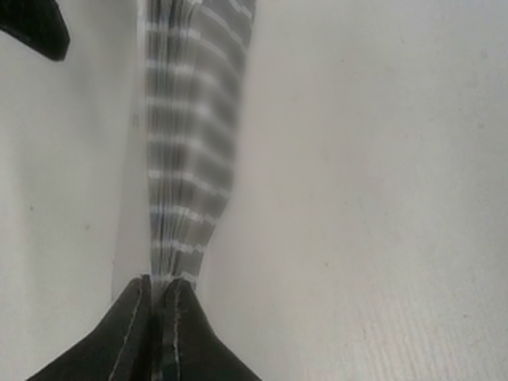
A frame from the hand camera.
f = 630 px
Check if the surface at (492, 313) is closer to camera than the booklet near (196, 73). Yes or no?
no
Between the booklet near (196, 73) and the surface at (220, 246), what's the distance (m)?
0.209
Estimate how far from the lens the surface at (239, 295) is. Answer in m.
0.330
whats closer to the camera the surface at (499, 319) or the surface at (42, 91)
surface at (499, 319)
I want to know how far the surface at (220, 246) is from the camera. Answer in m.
0.339
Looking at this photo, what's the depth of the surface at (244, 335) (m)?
0.324
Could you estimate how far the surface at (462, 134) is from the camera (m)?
0.342
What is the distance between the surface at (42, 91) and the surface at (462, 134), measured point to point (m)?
0.246
